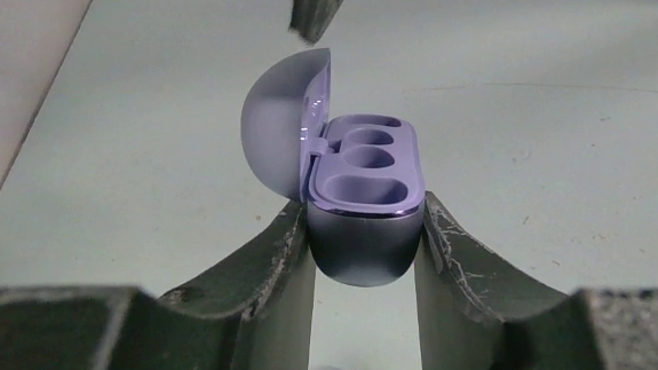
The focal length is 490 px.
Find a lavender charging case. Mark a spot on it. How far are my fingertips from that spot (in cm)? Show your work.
Where the fingertips would meet: at (370, 203), depth ~ 14.9 cm
Lavender charging case: at (340, 163), depth ~ 11.9 cm
Forward = object depth - fingertip depth = 11.9 - 14.9 = -3.0 cm
Right of the fingertips ~ -0.7 cm
Down from the fingertips ~ -1.4 cm
Distance = sqrt(forward**2 + right**2 + down**2) = sqrt((-3.0)**2 + (-0.7)**2 + (-1.4)**2) = 3.4 cm
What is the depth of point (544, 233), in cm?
37.3
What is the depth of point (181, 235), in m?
0.407
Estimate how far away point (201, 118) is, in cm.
45.1
